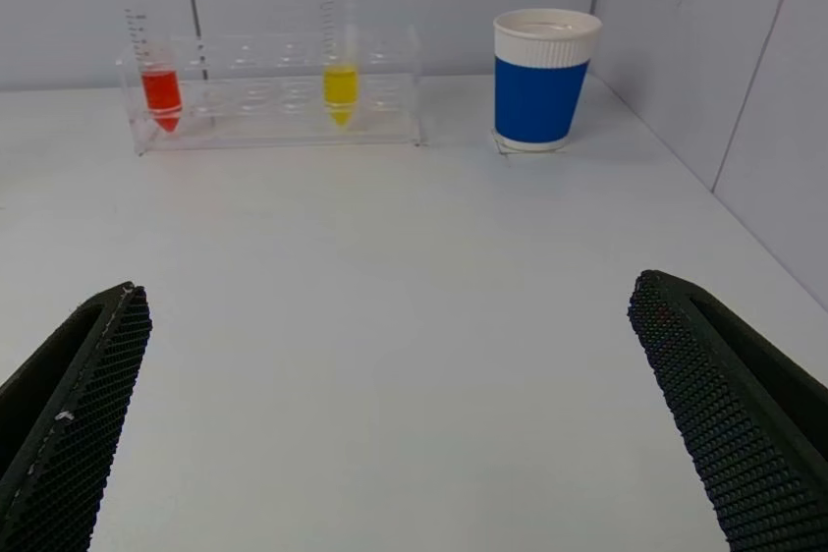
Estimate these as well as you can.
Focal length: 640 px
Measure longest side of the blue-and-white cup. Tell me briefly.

Judging from the image, the blue-and-white cup is about 10.7 cm long.

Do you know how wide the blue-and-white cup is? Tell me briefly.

To fit around the blue-and-white cup, the fingers should spread 6.3 cm.

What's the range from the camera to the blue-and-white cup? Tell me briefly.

The distance between the lens and the blue-and-white cup is 44.6 cm.

